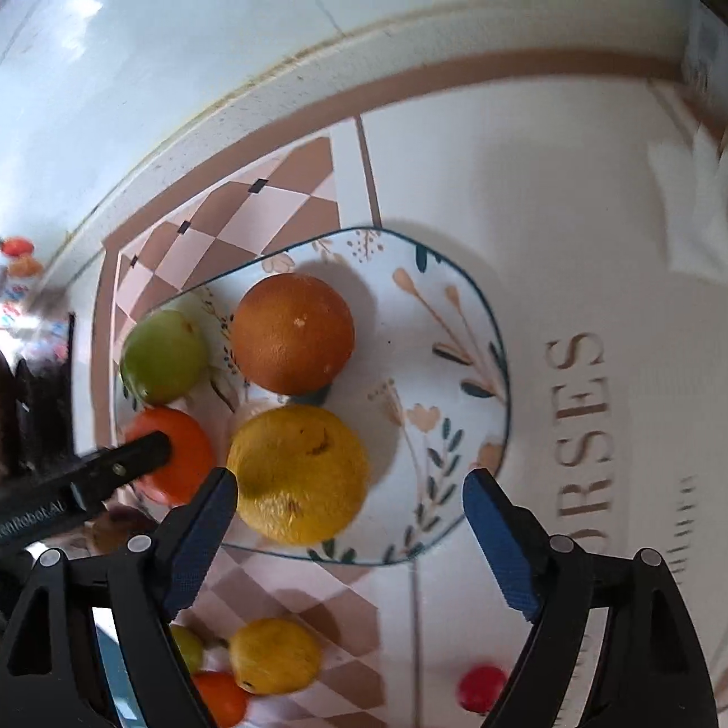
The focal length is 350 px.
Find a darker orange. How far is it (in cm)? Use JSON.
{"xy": [292, 332], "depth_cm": 13.0}
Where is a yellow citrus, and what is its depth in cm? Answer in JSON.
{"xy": [297, 473], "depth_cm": 12.0}
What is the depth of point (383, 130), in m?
0.18
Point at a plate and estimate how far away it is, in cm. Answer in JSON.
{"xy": [469, 335], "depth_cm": 13.5}
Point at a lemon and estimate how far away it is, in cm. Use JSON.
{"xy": [275, 656], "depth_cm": 14.5}
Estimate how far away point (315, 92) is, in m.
0.19
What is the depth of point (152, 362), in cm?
17.3
